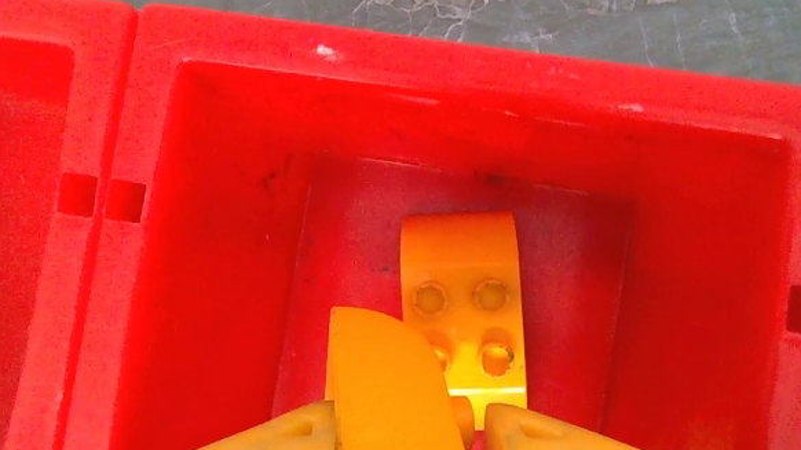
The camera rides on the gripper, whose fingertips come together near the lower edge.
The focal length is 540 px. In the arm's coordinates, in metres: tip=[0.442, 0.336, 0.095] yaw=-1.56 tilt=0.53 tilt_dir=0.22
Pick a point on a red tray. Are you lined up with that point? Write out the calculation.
Red tray: pixel (684, 204)
Going straight down, the gripper lands at: (424, 430)
Gap right in the picture ≈ 0.055 m
Gap up in the picture ≈ 0.042 m
Picture right, in the arm's axes = (cos(yaw), sin(yaw)) = (cos(-1.56), sin(-1.56)) = (0.011, -1.000)
Picture up, in the arm's axes = (-sin(yaw), cos(yaw)) = (1.000, 0.011)
Move = gap right × picture right + gap up × picture up = 0.055 × (0.011, -1.000) + 0.042 × (1.000, 0.011) = (0.043, -0.055) m
Goal = tip + move = (0.442, 0.336) + (0.043, -0.055) = (0.485, 0.281) m
Distance to move = √(0.043² + (-0.055)²) = 0.070 m
Lined up (within 0.02 m)? 0.070 ≥ 0.02, so no
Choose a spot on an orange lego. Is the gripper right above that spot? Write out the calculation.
Orange lego: pixel (461, 273)
Going straight down, the gripper lands at: (424, 430)
Gap right in the picture ≈ 0.004 m
Gap up in the picture ≈ 0.026 m
Picture right, in the arm's axes = (cos(yaw), sin(yaw)) = (cos(-1.56), sin(-1.56)) = (0.011, -1.000)
Picture up, in the arm's axes = (-sin(yaw), cos(yaw)) = (1.000, 0.011)
Move = gap right × picture right + gap up × picture up = 0.004 × (0.011, -1.000) + 0.026 × (1.000, 0.011) = (0.026, -0.004) m
Goal = tip + move = (0.442, 0.336) + (0.026, -0.004) = (0.468, 0.332) m
Distance to move = √(0.026² + (-0.004)²) = 0.026 m
Lined up (within 0.02 m)? 0.026 ≥ 0.02, so no
